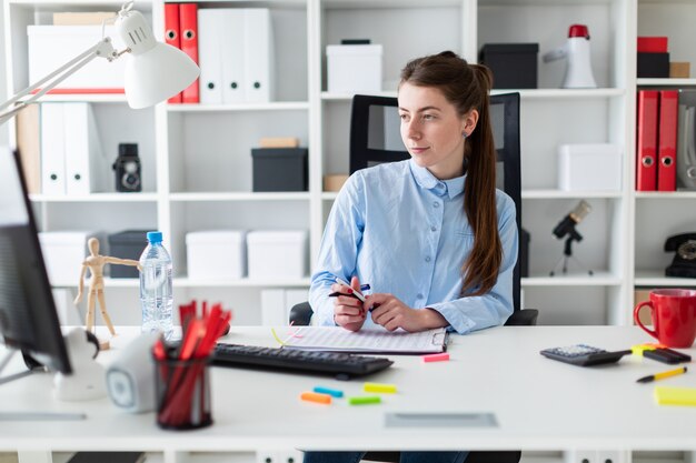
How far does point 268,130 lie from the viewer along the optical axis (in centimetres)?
332

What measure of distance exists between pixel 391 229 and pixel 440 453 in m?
0.53

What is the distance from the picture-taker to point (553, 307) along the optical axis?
3.31 meters

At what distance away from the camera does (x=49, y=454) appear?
2148mm

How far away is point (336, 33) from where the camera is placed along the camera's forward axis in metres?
3.26

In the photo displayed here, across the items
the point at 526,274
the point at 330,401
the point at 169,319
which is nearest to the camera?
the point at 330,401

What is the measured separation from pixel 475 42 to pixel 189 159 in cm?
127

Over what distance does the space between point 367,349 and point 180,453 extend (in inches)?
76.0

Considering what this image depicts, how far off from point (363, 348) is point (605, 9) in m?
2.33

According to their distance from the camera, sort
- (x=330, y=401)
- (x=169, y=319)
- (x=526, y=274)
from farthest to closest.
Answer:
(x=526, y=274) → (x=169, y=319) → (x=330, y=401)

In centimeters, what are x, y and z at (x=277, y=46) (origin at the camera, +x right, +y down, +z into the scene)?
(-29, -76, 328)

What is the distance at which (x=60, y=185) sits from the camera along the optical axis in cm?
310

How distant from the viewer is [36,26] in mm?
3107

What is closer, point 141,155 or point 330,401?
point 330,401

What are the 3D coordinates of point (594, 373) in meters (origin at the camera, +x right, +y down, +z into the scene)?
(0.39, 0.22, 1.25)

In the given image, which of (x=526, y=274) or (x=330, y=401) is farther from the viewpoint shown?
(x=526, y=274)

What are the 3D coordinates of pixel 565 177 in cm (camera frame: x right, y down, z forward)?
(84, -21, 307)

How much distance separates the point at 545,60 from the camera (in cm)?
317

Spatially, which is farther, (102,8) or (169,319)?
(102,8)

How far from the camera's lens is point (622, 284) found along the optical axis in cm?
301

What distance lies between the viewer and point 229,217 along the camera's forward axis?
3383 mm

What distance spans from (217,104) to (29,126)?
74 cm

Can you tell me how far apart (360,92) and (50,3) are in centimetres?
126
